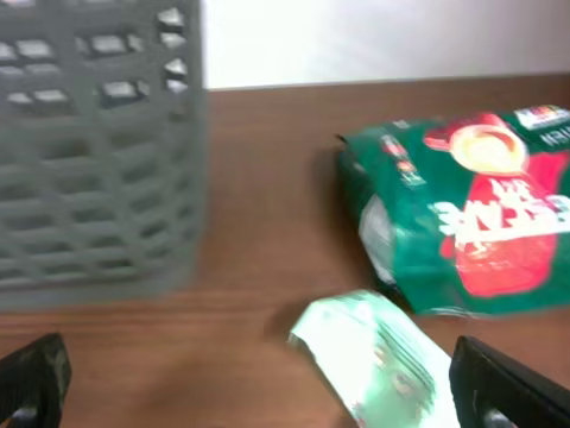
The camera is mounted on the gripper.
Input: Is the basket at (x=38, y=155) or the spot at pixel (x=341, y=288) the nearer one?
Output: basket at (x=38, y=155)
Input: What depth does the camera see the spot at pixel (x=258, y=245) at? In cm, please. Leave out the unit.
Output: 33.5
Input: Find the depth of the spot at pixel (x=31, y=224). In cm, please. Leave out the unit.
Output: 21.4
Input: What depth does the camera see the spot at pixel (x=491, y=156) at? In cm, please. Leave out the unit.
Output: 31.3
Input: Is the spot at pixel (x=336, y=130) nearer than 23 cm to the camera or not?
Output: no
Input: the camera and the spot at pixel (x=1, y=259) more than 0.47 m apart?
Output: no
